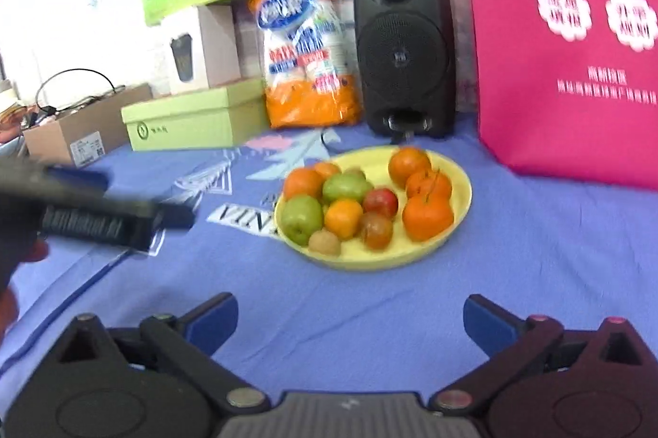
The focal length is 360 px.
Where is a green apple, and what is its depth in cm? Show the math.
Location: (302, 215)
Endpoints: (300, 194), (300, 246)
Span in the image = 246 − 194 = 52 px
Physical span ≈ 4.8 cm
Distance = focal length × physical span ÷ span in the image = 360 × 4.8 ÷ 52 = 33.2 cm
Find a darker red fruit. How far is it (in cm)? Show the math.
Location: (376, 231)
Endpoints: (360, 230), (392, 234)
Span in the image = √((392 − 360)² + (234 − 230)²) = 32 px
Physical span ≈ 2.7 cm
Distance = focal length × physical span ÷ span in the image = 360 × 2.7 ÷ 32 = 30.4 cm
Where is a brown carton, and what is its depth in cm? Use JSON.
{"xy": [88, 132], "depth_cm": 62.1}
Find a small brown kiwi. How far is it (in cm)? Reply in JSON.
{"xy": [324, 242], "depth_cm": 29.0}
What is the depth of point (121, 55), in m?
0.746
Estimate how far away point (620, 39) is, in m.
0.287
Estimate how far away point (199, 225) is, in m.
0.366
